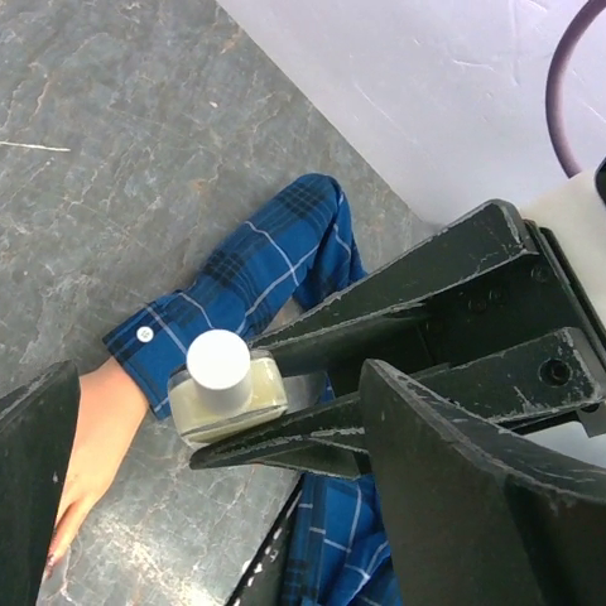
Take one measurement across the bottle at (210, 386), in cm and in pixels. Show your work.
Real span ≈ 3.5 cm
Endpoints: (170, 402), (275, 361)
Span in pixels = sqrt((275 - 170)^2 + (402 - 361)^2) = 113 px
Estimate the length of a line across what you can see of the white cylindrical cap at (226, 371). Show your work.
Real span ≈ 1.5 cm
Endpoints: (188, 373), (249, 370)
Span in pixels = sqrt((249 - 188)^2 + (373 - 370)^2) = 61 px
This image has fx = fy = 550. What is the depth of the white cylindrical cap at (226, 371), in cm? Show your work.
Distance = focal length * real span / span in pixels = 550 * 1.5 / 61 = 13.5 cm
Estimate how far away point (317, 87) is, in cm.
74.0
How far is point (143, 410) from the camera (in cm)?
41.7
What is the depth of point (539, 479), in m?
0.072
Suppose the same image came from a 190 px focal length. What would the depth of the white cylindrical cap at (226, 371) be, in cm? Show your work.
Distance = focal length * real span / span in pixels = 190 * 1.5 / 61 = 4.7 cm
